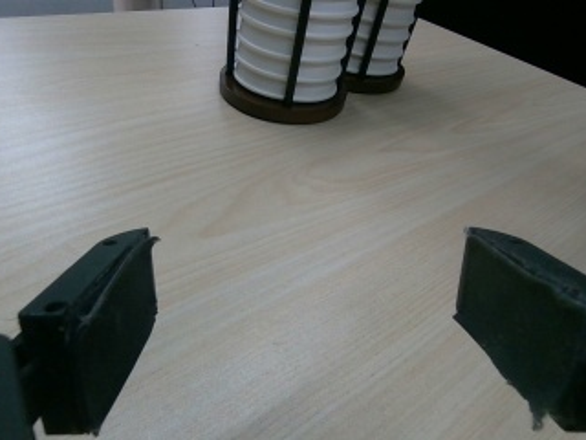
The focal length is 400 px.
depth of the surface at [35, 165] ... 221mm.
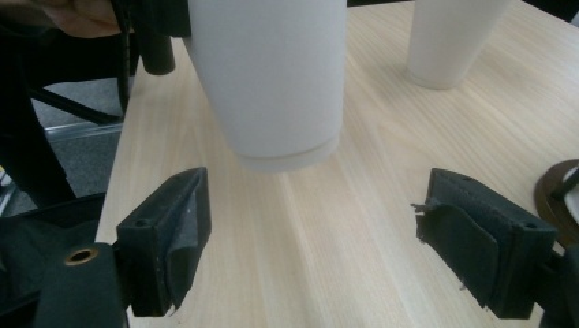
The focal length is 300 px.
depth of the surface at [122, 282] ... 62mm.
